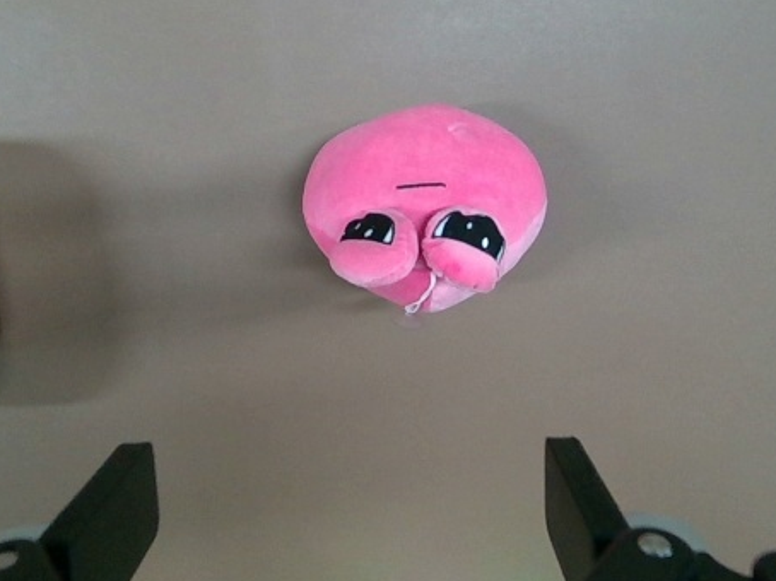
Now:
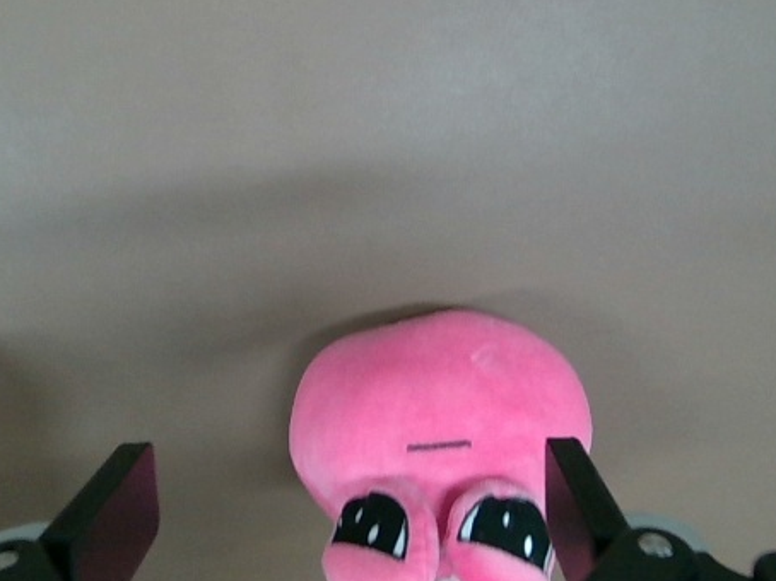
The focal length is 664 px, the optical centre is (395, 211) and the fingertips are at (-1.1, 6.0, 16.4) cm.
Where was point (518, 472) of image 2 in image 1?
[481, 205]
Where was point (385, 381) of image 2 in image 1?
[380, 142]
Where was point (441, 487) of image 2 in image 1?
[422, 213]
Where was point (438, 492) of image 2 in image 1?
[419, 216]
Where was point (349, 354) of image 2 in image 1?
[352, 131]
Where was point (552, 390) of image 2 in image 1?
[513, 160]
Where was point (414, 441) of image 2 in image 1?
[402, 182]
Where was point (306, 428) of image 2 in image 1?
[317, 187]
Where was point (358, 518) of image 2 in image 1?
[357, 227]
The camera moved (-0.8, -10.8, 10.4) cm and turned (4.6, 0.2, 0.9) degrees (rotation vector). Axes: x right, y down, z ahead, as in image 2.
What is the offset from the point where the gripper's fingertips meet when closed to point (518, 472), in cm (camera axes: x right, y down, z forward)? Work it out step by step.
Match in image 1: (481, 205)
Lens distortion: small
Without the rotation = (481, 205) rotated by (-4.6, -0.2, -0.9) degrees = (479, 257)
Shift in y = 257 - 472 = -215 px
Pixels from centre = 257 - 211 = 46 px
Depth = (focal length * move down - pixels from centre * move ahead) / shift = (664 * (-10.8) - 46 * 10.4) / (-215) = (-7171.2 - 478.4) / (-215) = -7649.6 / (-215) = 35.6 cm
Right of the camera = (x - centre x) * depth / focal length = (518 - 395) * 35.6 / 664 = 6.6 cm
Down from the camera = (y - centre y) * depth / focal length = (472 - 211) * 35.6 / 664 = 14.0 cm
From the fingertips = (right, down, depth) - fingertips = (6.6, 14.0, 35.6) - (-1.1, 6.0, 16.4) = (7.7, 8.0, 19.2) cm
Between the fingers? no
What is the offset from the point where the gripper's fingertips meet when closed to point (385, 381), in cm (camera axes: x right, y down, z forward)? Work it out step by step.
Match in image 1: (380, 142)
Lens distortion: small
Without the rotation = (380, 142) rotated by (-4.6, -0.2, -0.9) degrees = (377, 196)
Shift in y = 196 - 381 = -185 px
Pixels from centre = 196 - 211 = -15 px
Depth = (focal length * move down - pixels from centre * move ahead) / shift = (664 * (-10.8) - (-15) * 10.4) / (-185) = (-7171.2 - (-156)) / (-185) = -7015.2 / (-185) = 37.9 cm
Right of the camera = (x - centre x) * depth / focal length = (385 - 395) * 37.9 / 664 = -0.6 cm
Down from the camera = (y - centre y) * depth / focal length = (381 - 211) * 37.9 / 664 = 9.7 cm
From the fingertips = (right, down, depth) - fingertips = (-0.6, 9.7, 37.9) - (-1.1, 6.0, 16.4) = (0.5, 3.7, 21.5) cm
Between the fingers? no
